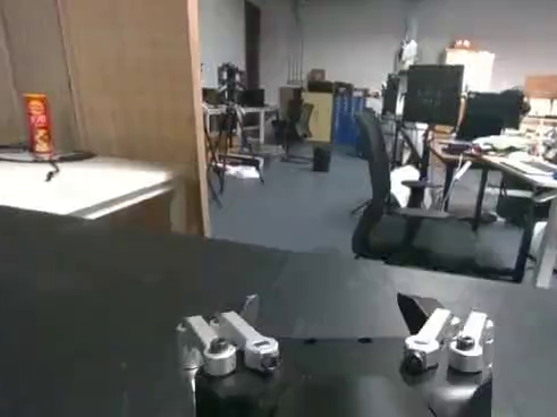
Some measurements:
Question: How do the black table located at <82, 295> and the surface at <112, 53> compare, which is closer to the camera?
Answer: The black table located at <82, 295> is closer.

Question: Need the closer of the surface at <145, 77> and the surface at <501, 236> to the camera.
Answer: The surface at <145, 77>, by the look of it.

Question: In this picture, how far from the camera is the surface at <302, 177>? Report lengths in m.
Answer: 4.99 metres.

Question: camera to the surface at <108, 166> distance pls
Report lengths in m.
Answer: Maybe 1.33 metres.

